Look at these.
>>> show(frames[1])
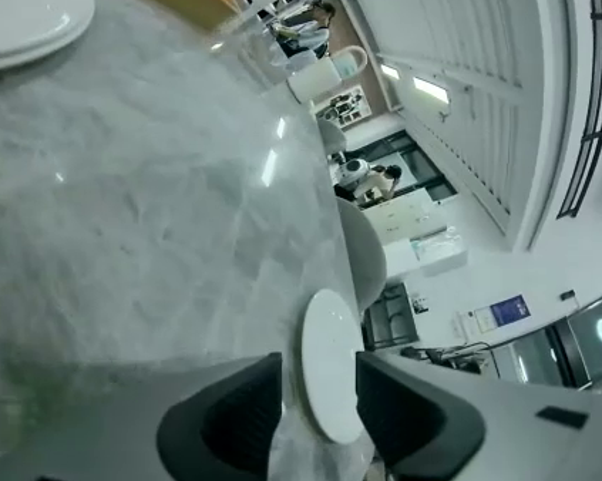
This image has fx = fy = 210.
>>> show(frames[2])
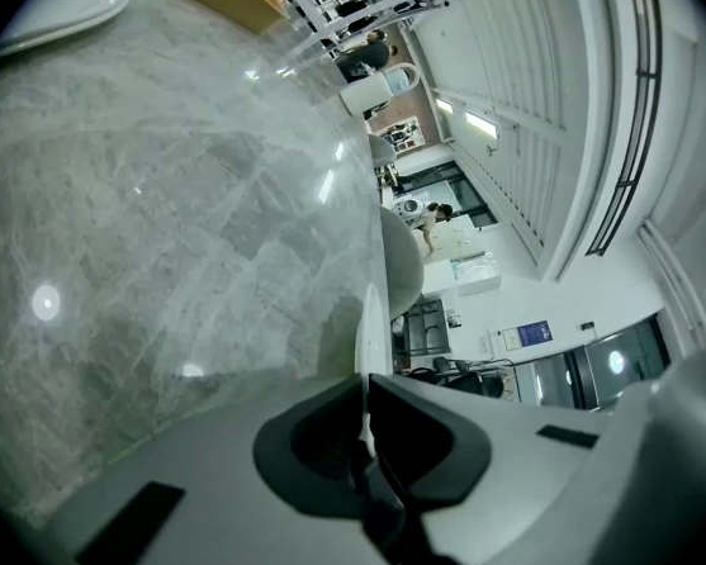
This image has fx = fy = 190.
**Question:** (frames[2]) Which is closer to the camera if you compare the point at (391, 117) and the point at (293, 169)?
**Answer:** the point at (293, 169)

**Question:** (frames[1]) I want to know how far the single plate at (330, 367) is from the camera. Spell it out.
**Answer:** one hundred seventy-six millimetres

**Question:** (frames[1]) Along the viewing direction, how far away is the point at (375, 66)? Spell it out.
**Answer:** four thousand twenty-three millimetres

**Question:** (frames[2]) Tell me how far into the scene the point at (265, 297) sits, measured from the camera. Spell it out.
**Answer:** one hundred seven millimetres

